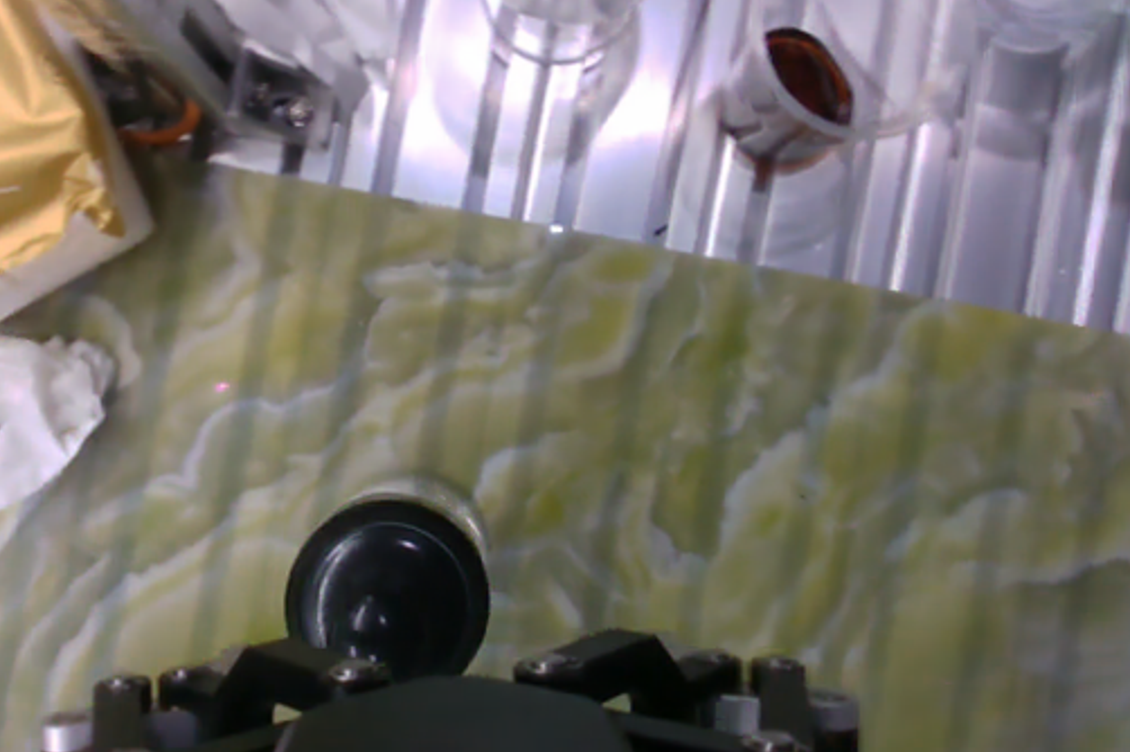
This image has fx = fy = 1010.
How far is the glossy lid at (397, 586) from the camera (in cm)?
30.9
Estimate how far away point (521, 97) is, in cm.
43.0
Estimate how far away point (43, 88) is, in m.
0.363
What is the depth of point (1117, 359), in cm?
42.7
